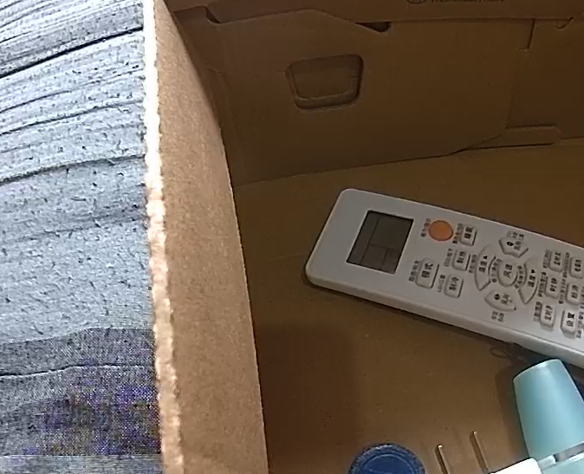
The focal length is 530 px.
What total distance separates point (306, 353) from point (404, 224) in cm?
6.3

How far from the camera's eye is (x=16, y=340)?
8.14 inches

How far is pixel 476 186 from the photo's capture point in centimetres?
23.7

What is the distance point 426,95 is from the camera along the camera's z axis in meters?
0.220

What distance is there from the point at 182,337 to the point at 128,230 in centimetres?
16.6

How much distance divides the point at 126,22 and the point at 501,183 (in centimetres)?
28.6

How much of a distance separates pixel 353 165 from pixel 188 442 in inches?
7.41

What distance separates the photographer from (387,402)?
0.181 m

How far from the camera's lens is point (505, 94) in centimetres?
22.4

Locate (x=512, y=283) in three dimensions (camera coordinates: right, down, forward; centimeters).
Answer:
(8.0, 1.4, 18.2)

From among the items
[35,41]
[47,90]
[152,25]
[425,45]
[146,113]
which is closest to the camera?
[146,113]

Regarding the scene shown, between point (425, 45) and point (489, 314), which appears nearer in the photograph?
point (489, 314)

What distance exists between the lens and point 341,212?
21.7 centimetres

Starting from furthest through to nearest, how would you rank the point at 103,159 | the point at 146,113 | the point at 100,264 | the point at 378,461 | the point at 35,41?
the point at 35,41
the point at 103,159
the point at 100,264
the point at 378,461
the point at 146,113

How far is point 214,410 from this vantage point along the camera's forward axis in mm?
86

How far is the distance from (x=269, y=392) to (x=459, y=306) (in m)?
0.075

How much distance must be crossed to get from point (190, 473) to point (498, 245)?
158 millimetres

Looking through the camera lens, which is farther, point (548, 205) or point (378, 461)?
point (548, 205)

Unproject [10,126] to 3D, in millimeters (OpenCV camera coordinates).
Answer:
(-176, -80, 307)

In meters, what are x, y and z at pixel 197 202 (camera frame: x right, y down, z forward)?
(-0.020, -0.008, 0.117)

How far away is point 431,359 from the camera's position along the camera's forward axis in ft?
0.623

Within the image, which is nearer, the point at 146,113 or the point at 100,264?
the point at 146,113

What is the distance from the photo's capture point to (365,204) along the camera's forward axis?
8.56 inches
